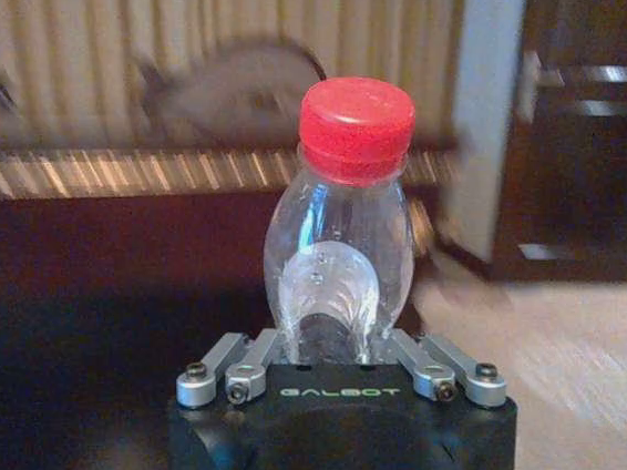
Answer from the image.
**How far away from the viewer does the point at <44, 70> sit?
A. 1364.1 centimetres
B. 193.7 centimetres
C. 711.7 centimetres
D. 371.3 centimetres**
B

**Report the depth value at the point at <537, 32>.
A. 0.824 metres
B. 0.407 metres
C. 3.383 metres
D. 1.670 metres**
D

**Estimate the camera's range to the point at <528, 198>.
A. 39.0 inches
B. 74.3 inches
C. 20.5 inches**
B

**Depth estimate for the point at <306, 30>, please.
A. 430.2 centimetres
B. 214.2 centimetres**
B

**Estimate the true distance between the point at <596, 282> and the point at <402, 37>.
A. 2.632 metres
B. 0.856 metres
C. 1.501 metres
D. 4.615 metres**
C

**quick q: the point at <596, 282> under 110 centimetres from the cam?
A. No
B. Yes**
A

